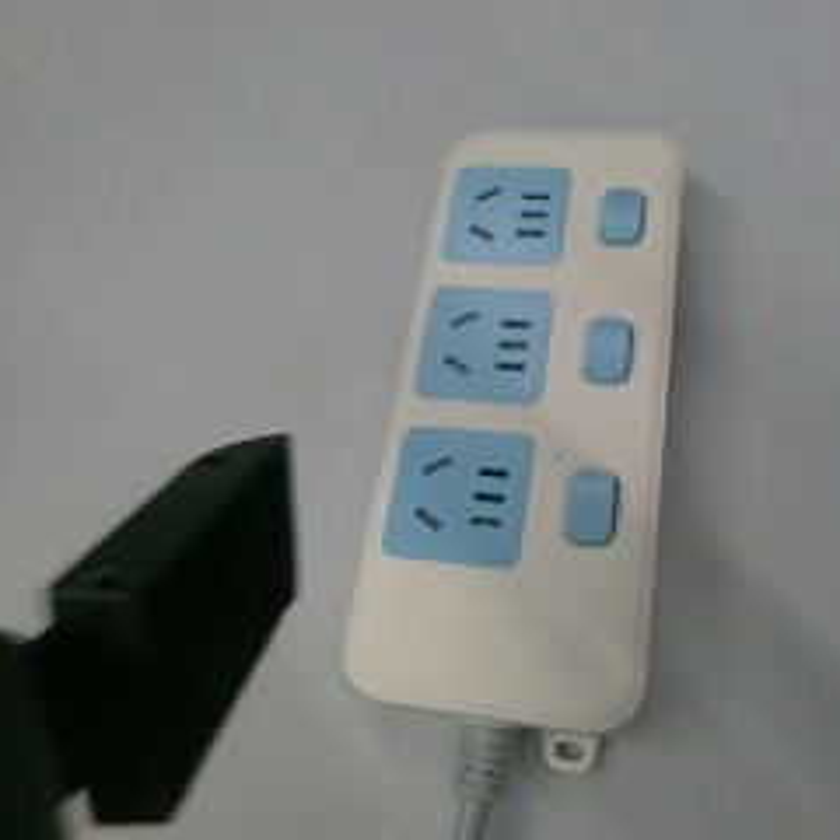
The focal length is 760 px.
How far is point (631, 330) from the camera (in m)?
0.20
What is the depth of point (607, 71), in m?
0.27
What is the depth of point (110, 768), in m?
0.07
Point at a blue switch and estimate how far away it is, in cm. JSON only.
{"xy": [593, 498], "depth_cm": 18.2}
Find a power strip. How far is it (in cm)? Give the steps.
Pixel: (498, 624)
Opposite edges: (389, 434), (661, 456)
Apparent span = √((661 − 389)² + (456 − 434)²) = 273 px
Real span ≈ 6.9 cm
Distance = focal length × real span ÷ apparent span = 760 × 6.9 ÷ 273 = 19.2 cm
